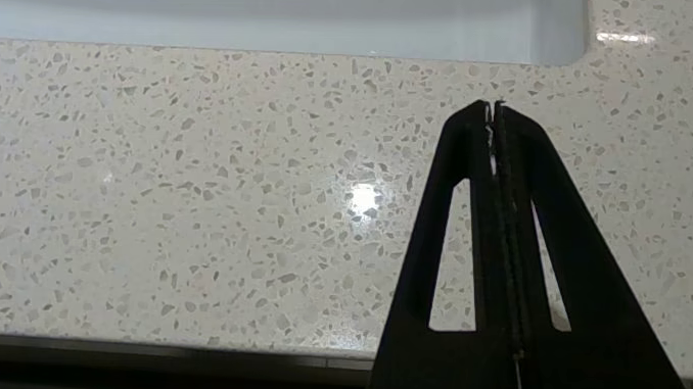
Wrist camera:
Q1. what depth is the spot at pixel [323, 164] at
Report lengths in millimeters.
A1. It's roughly 281 millimeters from the lens.

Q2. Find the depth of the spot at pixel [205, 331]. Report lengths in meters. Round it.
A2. Somewhere near 0.26 meters.

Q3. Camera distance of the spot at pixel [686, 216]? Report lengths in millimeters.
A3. It's 252 millimeters away.

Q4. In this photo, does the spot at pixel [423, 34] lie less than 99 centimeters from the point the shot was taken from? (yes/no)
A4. Yes

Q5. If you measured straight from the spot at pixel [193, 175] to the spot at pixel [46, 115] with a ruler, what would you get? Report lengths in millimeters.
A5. The distance is about 78 millimeters.

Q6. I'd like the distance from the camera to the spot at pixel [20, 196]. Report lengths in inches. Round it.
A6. 12 inches, roughly.

